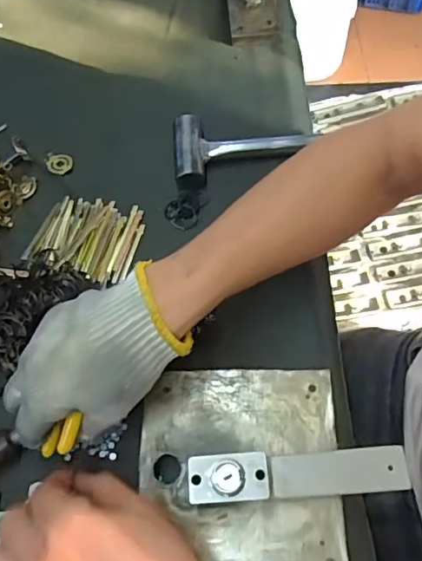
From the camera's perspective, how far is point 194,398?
414mm

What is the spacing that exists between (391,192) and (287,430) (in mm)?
207

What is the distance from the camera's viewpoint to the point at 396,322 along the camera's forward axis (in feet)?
2.846

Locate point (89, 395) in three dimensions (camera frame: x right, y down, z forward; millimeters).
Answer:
(-79, 74, 343)

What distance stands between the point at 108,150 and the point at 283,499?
15.09 inches

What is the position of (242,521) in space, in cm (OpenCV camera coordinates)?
(2.3, 16.9, 37.6)

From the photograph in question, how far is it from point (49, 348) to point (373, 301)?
648 millimetres

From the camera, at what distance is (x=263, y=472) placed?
13.78 inches

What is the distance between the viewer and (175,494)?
0.387 m

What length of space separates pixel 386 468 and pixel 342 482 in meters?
0.033

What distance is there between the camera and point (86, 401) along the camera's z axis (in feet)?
1.130

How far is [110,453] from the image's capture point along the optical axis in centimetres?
42.2

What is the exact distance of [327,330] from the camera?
0.458 metres

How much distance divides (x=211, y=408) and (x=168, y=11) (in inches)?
19.81

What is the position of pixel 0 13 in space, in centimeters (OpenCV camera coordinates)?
(-27.9, -35.7, 66.0)

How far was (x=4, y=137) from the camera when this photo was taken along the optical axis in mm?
570

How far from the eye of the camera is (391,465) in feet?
1.225
